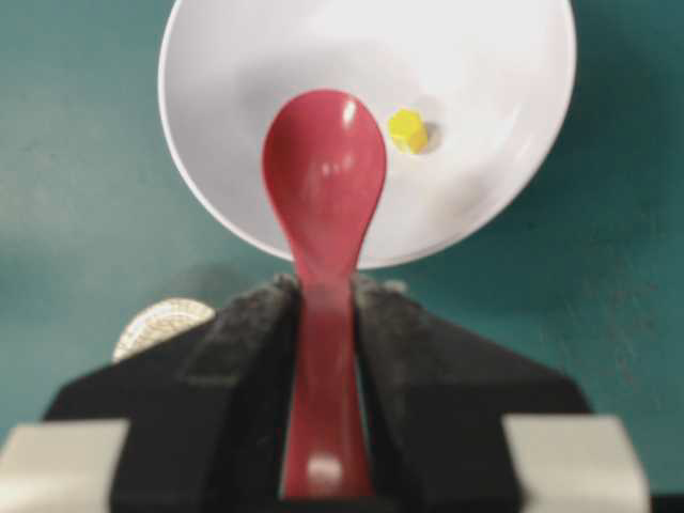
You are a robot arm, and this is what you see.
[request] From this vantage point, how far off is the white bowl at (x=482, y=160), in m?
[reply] About 0.283 meters from the camera.
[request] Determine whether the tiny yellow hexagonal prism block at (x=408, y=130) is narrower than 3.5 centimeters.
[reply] Yes
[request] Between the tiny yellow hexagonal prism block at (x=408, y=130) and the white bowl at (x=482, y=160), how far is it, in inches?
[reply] Best guess: 1.3 inches.
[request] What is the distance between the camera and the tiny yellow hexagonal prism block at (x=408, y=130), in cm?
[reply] About 29.4 centimeters from the camera.
